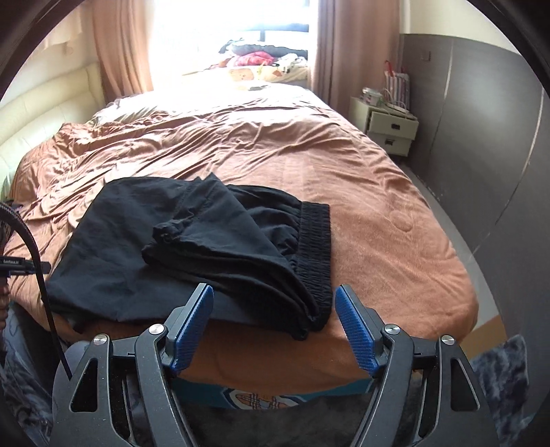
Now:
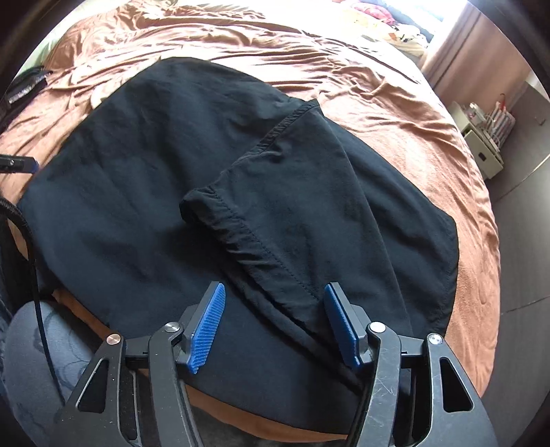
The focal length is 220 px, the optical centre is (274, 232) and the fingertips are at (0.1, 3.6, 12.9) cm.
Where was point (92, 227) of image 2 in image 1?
[101, 282]
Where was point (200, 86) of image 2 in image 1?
[134, 194]
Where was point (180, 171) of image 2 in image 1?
[139, 242]
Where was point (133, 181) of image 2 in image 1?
[116, 255]
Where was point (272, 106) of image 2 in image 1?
[175, 190]
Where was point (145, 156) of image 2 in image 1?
[119, 242]
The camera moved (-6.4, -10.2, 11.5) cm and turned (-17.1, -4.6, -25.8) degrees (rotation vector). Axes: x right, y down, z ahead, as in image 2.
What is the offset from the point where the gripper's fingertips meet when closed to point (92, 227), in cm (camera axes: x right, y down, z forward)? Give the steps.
Match in image 1: (101, 282)
Lens distortion: too large to triangulate
Depth ≈ 13.5 cm
Right of the camera ≈ -15.0 cm
Down from the camera ≈ -0.4 cm
Offset = (right, down, depth) - fingertips = (-15.0, -0.4, 13.5) - (0.1, 3.6, 12.9) = (-15.1, -4.0, 0.6) cm
Between the fingers? no
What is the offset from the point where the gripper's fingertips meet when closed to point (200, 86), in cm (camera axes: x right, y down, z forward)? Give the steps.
Match in image 1: (134, 194)
Lens distortion: too large to triangulate
Depth ≈ 19.3 cm
Right of the camera ≈ -8.1 cm
Down from the camera ≈ -16.2 cm
Offset = (right, down, depth) - fingertips = (-8.1, -16.2, 19.3) - (0.1, 3.6, 12.9) = (-8.2, -19.8, 6.4) cm
Between the fingers? no
